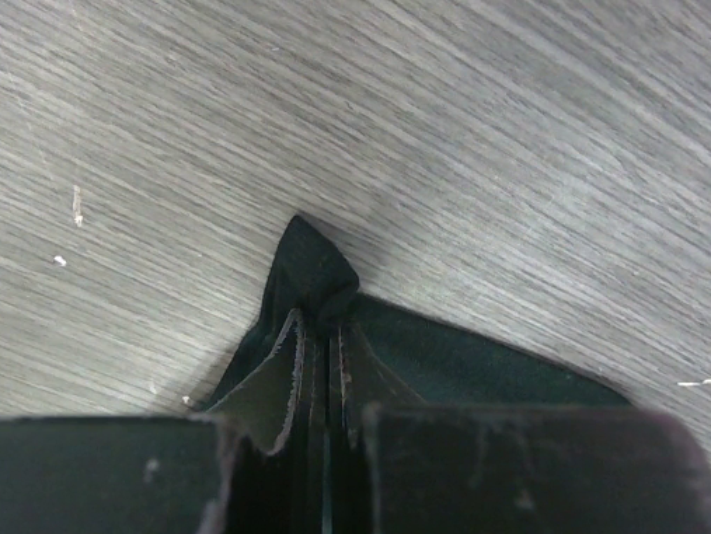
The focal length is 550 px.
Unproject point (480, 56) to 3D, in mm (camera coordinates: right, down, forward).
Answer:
(27, -46, 119)

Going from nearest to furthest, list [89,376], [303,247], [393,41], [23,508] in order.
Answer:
[23,508] → [393,41] → [303,247] → [89,376]

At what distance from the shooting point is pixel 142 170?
5.13 inches

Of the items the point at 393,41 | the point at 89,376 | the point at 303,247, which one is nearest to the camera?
the point at 393,41

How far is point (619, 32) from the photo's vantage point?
0.12 metres

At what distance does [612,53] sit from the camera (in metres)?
0.12

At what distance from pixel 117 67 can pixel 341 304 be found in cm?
7.8

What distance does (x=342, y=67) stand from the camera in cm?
12.0

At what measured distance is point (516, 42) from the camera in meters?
0.12

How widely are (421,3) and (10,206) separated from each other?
0.11 m

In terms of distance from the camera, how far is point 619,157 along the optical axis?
13.1 cm

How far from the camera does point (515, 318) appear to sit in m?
0.15

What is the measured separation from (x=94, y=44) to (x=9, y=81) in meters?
0.02

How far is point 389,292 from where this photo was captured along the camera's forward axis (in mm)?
149

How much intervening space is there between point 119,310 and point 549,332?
12.0 cm

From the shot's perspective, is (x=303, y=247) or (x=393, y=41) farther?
(x=303, y=247)

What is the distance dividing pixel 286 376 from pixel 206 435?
0.210 feet

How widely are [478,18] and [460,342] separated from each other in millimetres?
85

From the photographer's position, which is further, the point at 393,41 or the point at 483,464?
the point at 393,41

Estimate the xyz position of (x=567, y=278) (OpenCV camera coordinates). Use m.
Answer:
(0.056, 0.003, 0.148)

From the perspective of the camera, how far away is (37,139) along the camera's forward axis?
12.6 centimetres

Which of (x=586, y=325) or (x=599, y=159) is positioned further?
(x=586, y=325)

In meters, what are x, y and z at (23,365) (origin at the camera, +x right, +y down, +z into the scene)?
(-0.099, 0.029, 0.159)
